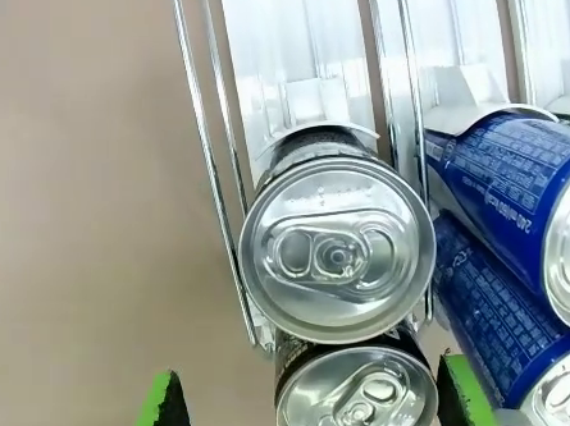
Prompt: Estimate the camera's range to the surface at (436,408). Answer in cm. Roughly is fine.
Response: 13 centimetres

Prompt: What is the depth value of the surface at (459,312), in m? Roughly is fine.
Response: 0.17 metres

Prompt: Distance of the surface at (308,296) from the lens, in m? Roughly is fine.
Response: 0.12 metres

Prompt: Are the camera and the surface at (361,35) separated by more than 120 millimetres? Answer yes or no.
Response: Yes

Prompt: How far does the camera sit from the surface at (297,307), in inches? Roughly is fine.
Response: 5 inches

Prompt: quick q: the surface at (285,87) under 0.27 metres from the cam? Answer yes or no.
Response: Yes

